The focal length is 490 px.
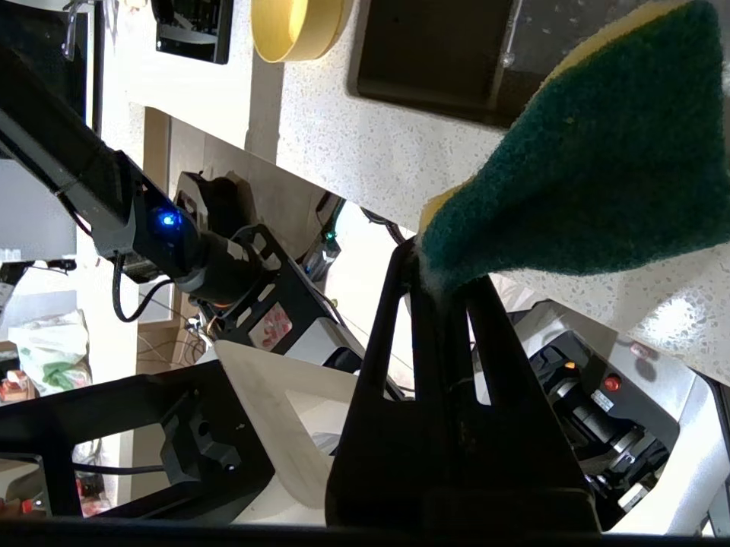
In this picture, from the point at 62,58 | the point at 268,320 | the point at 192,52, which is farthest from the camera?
the point at 62,58

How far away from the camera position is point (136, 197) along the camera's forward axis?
20.08 inches

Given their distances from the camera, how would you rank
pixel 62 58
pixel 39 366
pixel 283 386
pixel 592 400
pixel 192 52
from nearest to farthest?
pixel 283 386
pixel 192 52
pixel 592 400
pixel 62 58
pixel 39 366

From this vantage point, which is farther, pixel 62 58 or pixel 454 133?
pixel 62 58

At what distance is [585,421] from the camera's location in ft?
3.21

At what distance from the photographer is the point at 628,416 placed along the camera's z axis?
34.86 inches

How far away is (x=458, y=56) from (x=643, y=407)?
69.7 centimetres

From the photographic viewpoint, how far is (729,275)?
248 millimetres

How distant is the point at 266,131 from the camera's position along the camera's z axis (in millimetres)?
627

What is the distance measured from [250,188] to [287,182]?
1.168ft

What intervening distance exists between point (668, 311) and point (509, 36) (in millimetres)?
442

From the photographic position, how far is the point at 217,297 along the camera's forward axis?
2.124ft

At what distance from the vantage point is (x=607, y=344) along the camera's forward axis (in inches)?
35.94

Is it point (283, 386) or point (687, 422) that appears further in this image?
point (687, 422)

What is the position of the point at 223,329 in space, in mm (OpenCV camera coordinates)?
(-195, 77, 683)

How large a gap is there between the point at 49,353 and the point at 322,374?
4.959ft

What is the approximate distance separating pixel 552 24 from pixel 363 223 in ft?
4.45

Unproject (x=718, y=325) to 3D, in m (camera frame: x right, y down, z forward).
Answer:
(0.190, 0.028, 0.253)

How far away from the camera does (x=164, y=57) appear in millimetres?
900

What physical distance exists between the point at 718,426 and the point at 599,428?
0.749 ft

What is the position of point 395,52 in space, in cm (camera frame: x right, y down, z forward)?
(3.2, -23.6, 52.0)

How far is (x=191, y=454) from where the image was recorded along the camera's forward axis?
0.29 metres

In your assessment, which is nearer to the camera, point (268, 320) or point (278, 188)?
point (268, 320)
